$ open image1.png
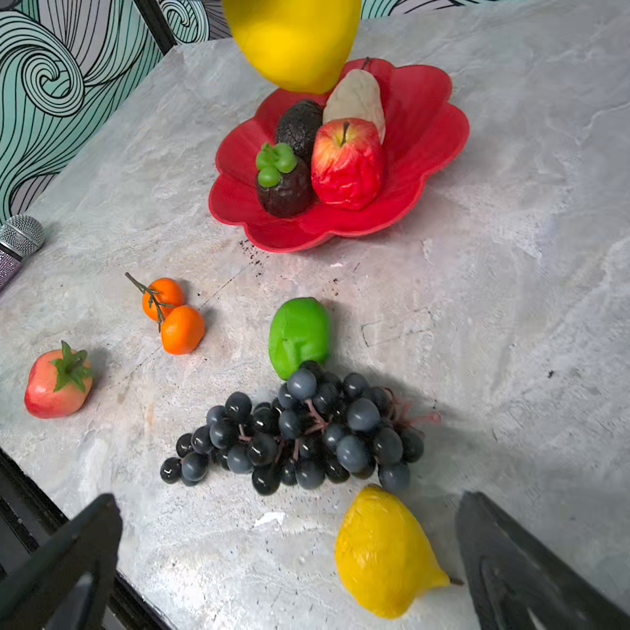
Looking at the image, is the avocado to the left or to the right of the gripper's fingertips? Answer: Right.
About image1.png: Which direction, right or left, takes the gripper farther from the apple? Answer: Left.
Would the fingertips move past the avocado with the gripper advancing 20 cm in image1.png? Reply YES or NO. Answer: NO.
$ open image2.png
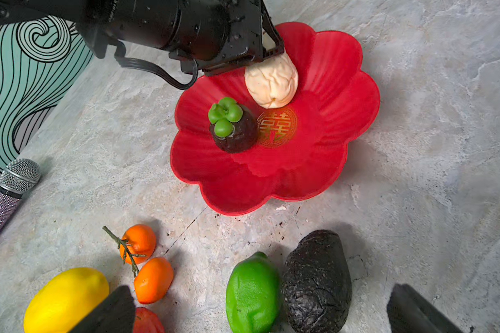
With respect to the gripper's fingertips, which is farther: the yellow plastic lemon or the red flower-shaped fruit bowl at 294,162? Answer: The yellow plastic lemon.
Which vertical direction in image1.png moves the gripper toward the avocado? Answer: Up.
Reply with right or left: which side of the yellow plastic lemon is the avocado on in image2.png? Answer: Right.
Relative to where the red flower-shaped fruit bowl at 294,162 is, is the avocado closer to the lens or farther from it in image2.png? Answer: Closer.
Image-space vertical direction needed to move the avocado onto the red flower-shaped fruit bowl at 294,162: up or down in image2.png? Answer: Up.
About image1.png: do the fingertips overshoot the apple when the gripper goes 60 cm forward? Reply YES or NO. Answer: YES.
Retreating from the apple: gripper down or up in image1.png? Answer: Down.
